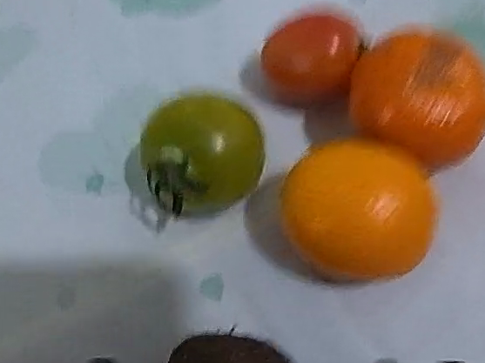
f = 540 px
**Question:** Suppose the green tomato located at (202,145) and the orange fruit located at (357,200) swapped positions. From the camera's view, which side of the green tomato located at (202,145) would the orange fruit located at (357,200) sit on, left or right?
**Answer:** left

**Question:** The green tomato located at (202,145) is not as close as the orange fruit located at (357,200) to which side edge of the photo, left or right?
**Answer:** right

